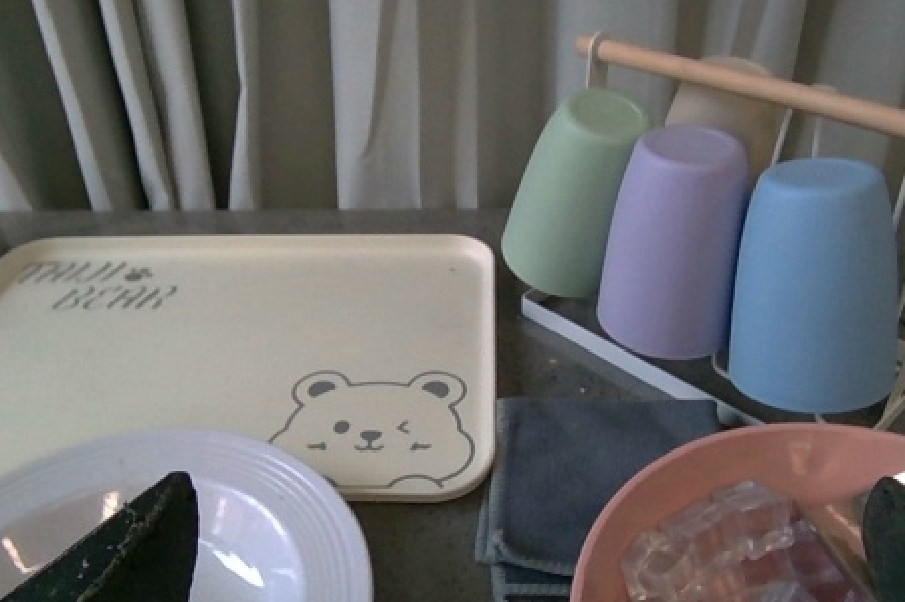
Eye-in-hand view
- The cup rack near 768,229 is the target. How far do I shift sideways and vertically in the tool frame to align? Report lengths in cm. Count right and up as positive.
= 12.7, -7.6
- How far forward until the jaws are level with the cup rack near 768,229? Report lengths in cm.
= 25.7
